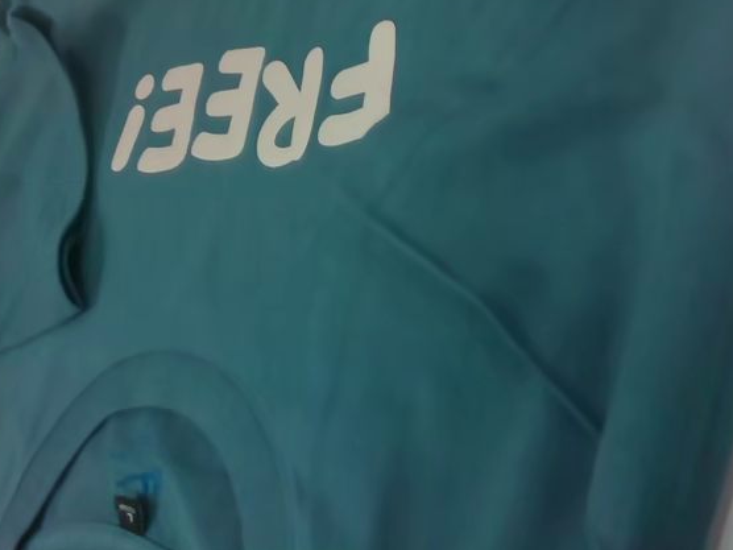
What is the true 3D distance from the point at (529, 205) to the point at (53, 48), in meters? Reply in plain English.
As the crow flies, the point at (529, 205) to the point at (53, 48) is 0.342 m.

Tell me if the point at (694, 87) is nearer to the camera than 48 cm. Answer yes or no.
Yes

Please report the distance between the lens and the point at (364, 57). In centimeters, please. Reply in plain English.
The depth of the point at (364, 57) is 31.8 cm.

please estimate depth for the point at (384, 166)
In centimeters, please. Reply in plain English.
The point at (384, 166) lies at roughly 29.5 cm from the camera.

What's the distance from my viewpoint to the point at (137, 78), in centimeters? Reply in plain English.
The distance from the camera to the point at (137, 78) is 42.0 cm.

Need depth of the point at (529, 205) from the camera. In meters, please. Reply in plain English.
Measured from the camera, the point at (529, 205) is 0.253 m away.

